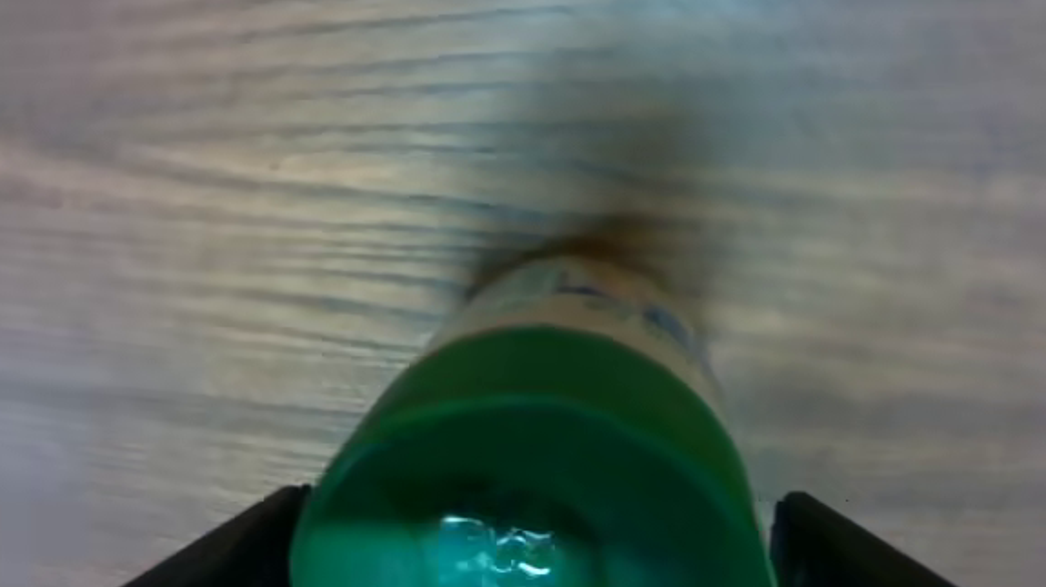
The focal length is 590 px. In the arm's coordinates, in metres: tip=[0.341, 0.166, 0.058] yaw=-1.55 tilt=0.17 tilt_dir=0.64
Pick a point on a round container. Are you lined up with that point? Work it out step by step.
Round container: pixel (532, 502)
Going straight down, the gripper lands at: (548, 519)
Gap right in the picture: about 0.000 m
Gap up in the picture: about 0.018 m
Picture right, in the arm's axes = (cos(yaw), sin(yaw)) = (cos(-1.55), sin(-1.55)) = (0.021, -1.000)
Picture up, in the arm's axes = (-sin(yaw), cos(yaw)) = (1.000, 0.021)
Move = gap right * picture right + gap up * picture up = 0.000 * (0.021, -1.000) + 0.018 * (1.000, 0.021) = (0.018, 0.000) m
Goal = tip + move = (0.341, 0.166) + (0.018, 0.000) = (0.359, 0.166) m
Distance to move = sqrt(0.018^2 + 0.000^2) = 0.018 m
Lined up (within 0.02 m)? 0.018 < 0.02, so yes
